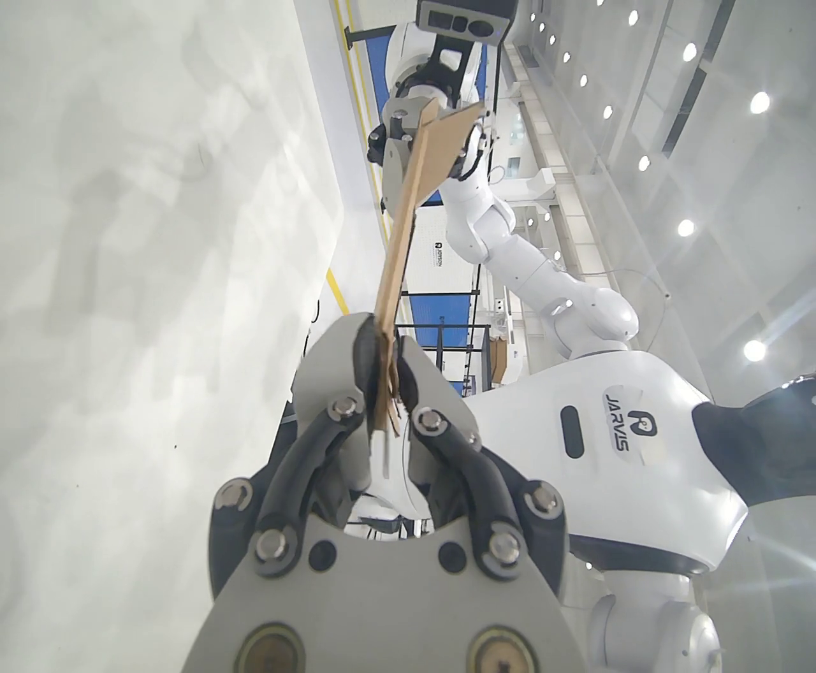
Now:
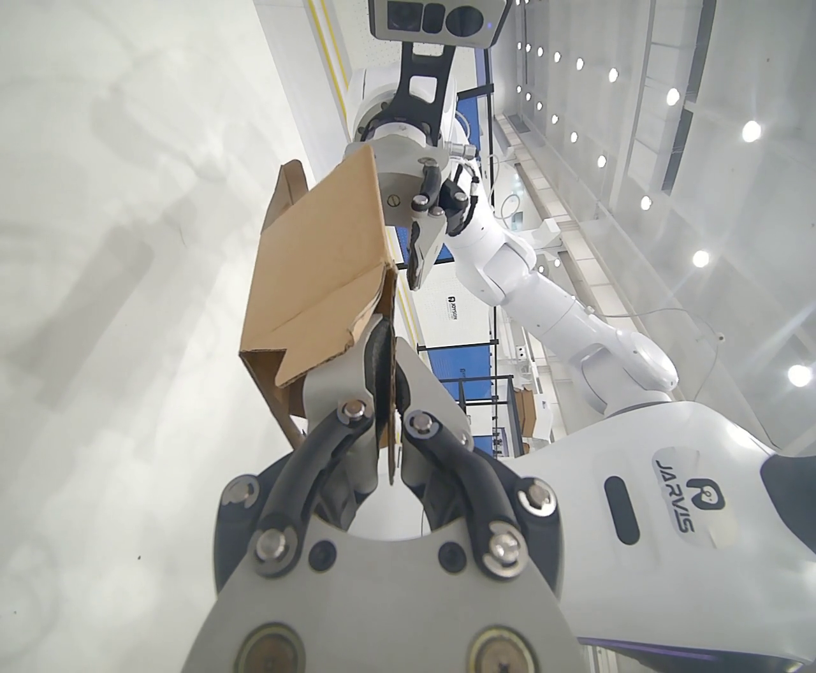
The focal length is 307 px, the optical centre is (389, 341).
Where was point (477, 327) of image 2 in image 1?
[460, 277]
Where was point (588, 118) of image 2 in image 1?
[600, 61]
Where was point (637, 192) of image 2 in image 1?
[637, 151]
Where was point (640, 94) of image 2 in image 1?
[657, 44]
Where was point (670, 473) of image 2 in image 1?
[616, 405]
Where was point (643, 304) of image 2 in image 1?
[623, 267]
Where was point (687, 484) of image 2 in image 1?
[628, 414]
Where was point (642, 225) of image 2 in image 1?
[636, 187]
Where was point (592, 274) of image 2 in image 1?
[579, 233]
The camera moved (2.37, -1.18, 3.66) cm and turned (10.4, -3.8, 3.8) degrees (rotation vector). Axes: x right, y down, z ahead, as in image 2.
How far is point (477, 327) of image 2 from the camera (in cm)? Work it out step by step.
Match in image 1: (460, 277)
Lens distortion: small
With the camera's turn undone = (460, 277) rotated by (-10.4, 3.8, -3.8) degrees = (477, 328)
Parallax in y = 328 − 327 = 1 px, too small to triangulate
Depth by eye ≈ 377.5 cm
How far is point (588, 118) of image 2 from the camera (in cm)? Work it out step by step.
Match in image 1: (600, 61)
Lens distortion: too large to triangulate
Depth by eye ≈ 488.4 cm
